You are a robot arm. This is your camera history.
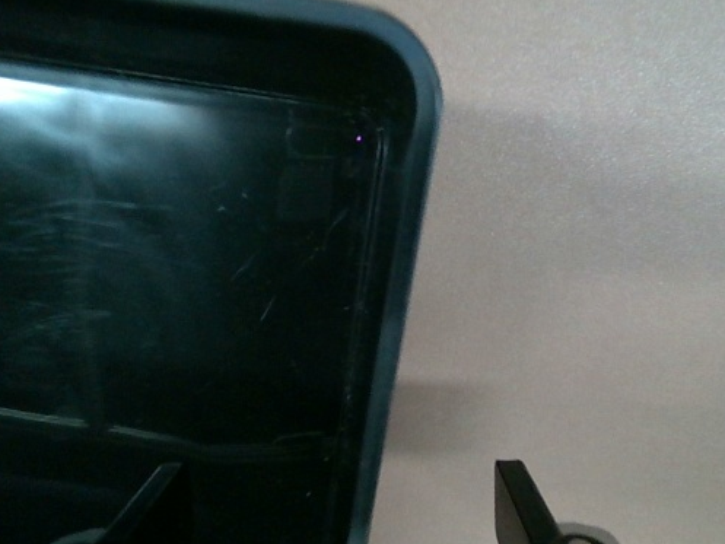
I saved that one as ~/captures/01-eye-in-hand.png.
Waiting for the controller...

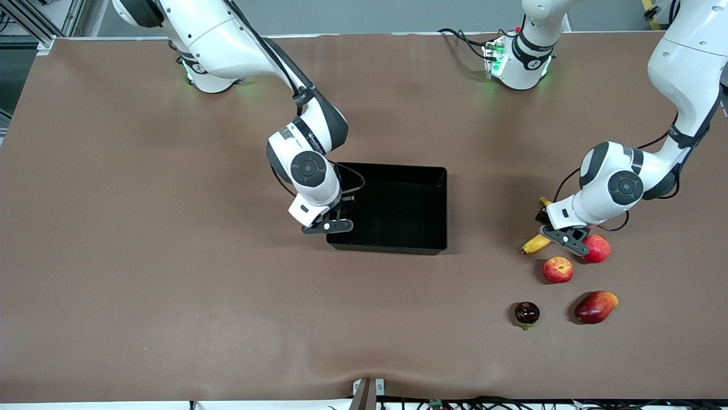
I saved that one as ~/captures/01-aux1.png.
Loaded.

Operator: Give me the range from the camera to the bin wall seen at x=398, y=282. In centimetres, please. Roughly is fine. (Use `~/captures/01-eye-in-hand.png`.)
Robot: I'd estimate 9 centimeters.
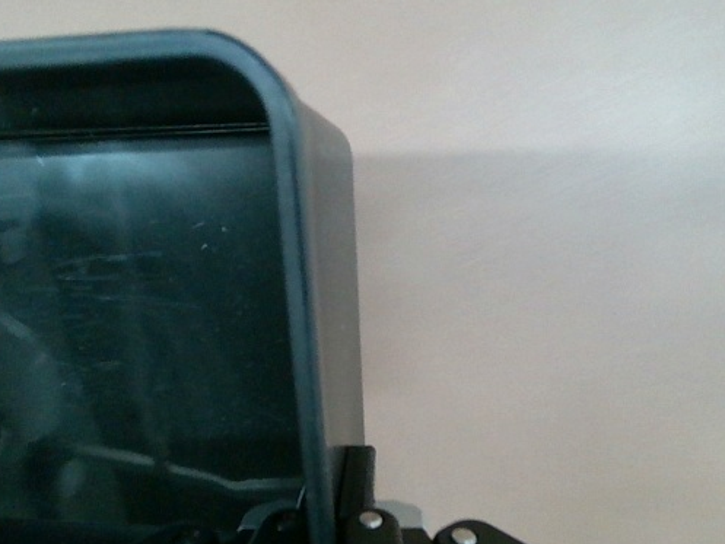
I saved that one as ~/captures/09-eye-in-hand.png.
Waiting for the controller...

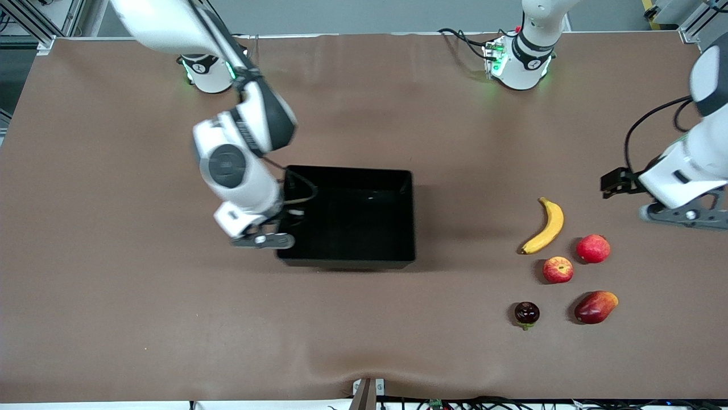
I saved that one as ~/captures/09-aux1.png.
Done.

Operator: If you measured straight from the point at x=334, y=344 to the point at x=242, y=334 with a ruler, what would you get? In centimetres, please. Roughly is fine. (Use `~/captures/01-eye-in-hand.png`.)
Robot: Estimated: 3 centimeters.
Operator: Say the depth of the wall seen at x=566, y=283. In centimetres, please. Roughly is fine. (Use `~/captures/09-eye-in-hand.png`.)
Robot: I'd say 33 centimeters.
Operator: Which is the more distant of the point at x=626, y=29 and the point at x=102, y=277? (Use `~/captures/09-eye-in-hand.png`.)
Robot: The point at x=626, y=29 is the farther one.
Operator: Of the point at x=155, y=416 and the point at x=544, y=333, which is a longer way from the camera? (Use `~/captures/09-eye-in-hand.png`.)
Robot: It's the point at x=544, y=333.
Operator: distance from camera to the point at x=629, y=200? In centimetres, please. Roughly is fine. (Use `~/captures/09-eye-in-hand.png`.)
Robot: Looks like 32 centimeters.
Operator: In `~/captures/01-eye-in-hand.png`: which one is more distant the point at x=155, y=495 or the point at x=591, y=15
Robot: The point at x=591, y=15 sits farther back.
